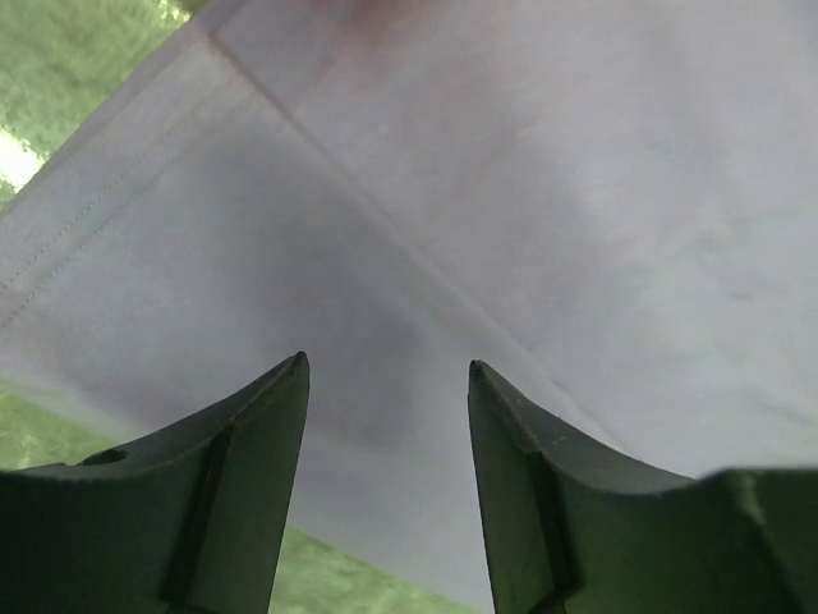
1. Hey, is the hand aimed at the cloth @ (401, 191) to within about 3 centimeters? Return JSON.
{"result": true}
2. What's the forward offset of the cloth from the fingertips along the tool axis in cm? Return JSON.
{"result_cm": 7.0}
